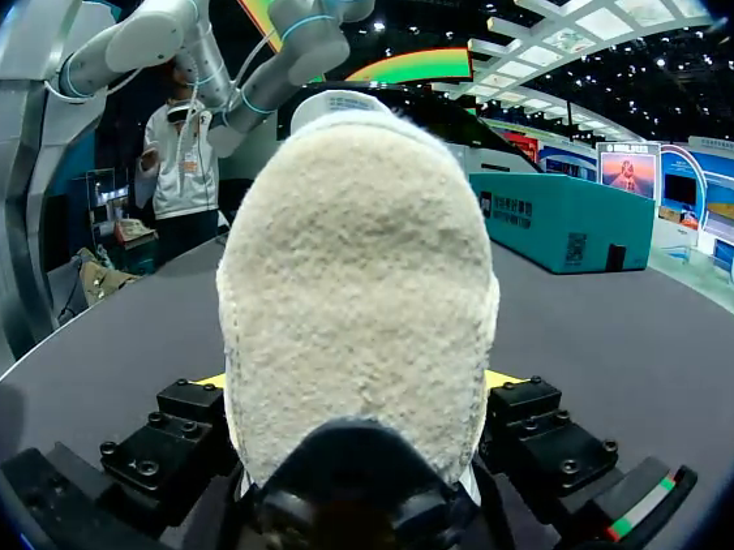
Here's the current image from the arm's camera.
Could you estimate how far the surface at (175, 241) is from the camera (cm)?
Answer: Roughly 107.2cm from the viewpoint.
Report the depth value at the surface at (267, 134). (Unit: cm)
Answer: About 216.1cm.
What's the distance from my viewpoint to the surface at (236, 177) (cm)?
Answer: That's 225.3cm.
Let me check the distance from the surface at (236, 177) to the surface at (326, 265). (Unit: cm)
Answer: They're about 266.0cm apart.
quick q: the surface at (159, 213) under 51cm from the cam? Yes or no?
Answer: no
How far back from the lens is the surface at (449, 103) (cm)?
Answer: The camera is 225.4cm from the surface at (449, 103).
